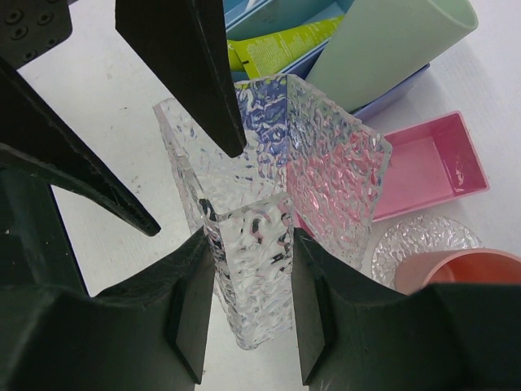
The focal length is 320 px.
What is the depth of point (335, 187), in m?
0.172
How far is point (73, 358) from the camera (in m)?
0.039
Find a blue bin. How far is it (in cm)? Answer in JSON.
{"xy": [269, 13], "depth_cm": 33.2}
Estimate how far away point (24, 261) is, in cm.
42.8
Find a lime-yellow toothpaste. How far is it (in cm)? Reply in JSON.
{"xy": [282, 44], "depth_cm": 31.1}
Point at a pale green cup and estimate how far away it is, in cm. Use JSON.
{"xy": [383, 41], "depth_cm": 22.8}
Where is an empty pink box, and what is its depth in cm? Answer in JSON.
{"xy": [432, 162], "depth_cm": 33.9}
